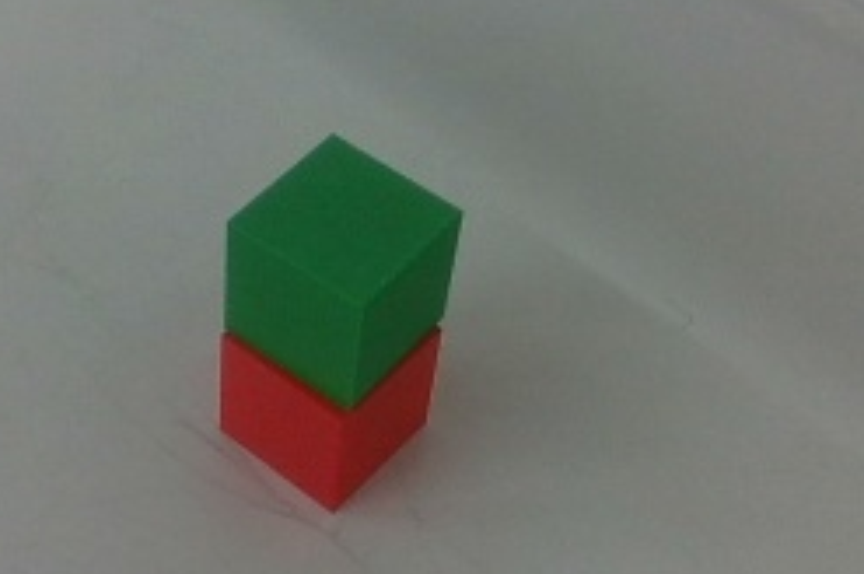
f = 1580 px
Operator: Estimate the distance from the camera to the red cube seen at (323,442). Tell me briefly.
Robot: Roughly 48.8 cm from the viewpoint.
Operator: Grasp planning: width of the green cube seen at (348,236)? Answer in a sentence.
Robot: I'd put it at 6.7 cm.
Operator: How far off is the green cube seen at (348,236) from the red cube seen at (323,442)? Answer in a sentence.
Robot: The distance is about 7.3 cm.
